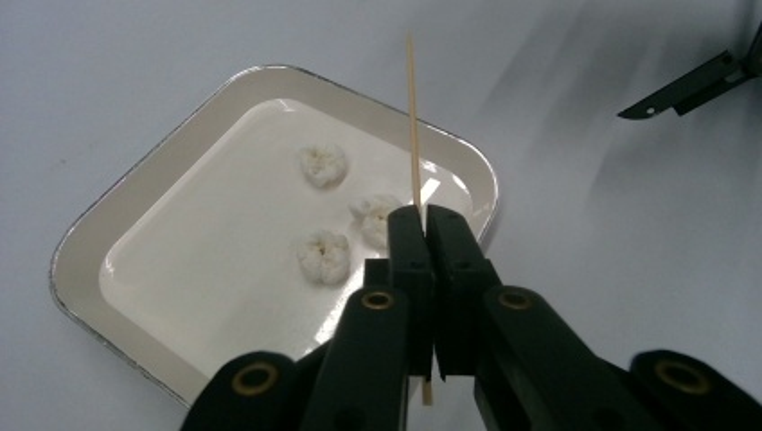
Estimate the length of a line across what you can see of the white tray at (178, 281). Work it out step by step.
Real span ≈ 15.2 cm
Opposite edges: (121, 354), (387, 108)
Span in pixels = √((387 − 121)² + (354 − 108)²) = 362 px
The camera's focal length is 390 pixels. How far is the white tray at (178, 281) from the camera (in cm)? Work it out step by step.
Distance from the camera = focal length × real span / span in pixels = 390 × 15.2 / 362 = 16.4 cm
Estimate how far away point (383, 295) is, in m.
0.072
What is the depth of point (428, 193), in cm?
19.0
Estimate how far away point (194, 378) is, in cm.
14.8
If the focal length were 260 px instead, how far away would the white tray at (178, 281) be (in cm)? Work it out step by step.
Distance from the camera = focal length × real span / span in pixels = 260 × 15.2 / 362 = 10.9 cm
